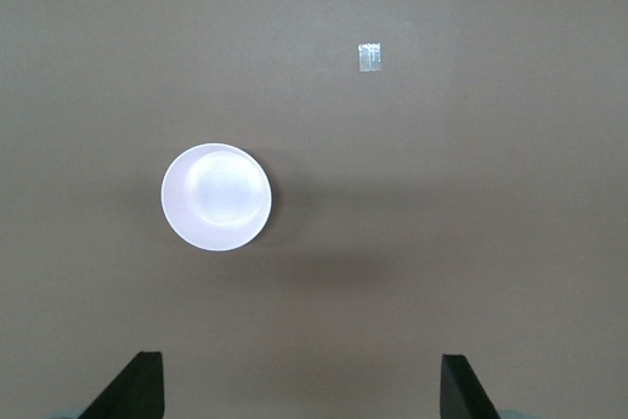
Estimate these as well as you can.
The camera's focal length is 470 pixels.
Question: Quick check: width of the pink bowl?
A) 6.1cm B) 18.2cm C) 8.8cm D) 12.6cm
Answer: D) 12.6cm

